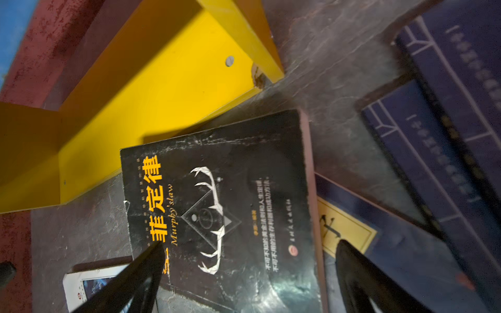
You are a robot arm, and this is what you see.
**Question:** Estimate the left/right move needed to align the gripper with the navy book @ column 404, row 126. I need it in cm.
**Answer:** Right 9.3 cm.

**Question:** Estimate the camera's range to the navy book @ column 404, row 126. I need it in cm.
**Answer:** 10.2 cm.

**Question:** How much farther forward along the gripper's pointing direction is the black book @ column 220, row 190 than the fingertips in cm?
**Answer:** 5.8 cm.

**Question:** in gripper-cam coordinates, is the navy book @ column 404, row 126 an up move or a down move?
**Answer:** Up.

**Question:** In order to align with the black book @ column 220, row 190, should the arm translate left or right?
**Answer:** Left.

